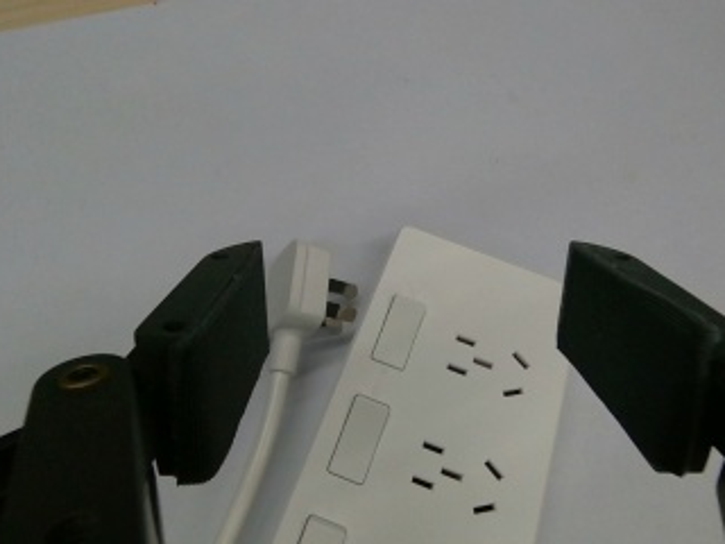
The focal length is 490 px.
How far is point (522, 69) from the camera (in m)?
0.30
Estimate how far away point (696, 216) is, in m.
0.27
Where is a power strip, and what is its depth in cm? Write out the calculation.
Position in the image: (427, 465)
Endpoints: (338, 383), (550, 461)
Size in pixels = sqrt((550 - 338)^2 + (461 - 383)^2) = 226 px
Physical size ≈ 8.5 cm
Depth = focal length * physical size / size in pixels = 490 * 8.5 / 226 = 18.4 cm
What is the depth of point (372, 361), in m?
0.19
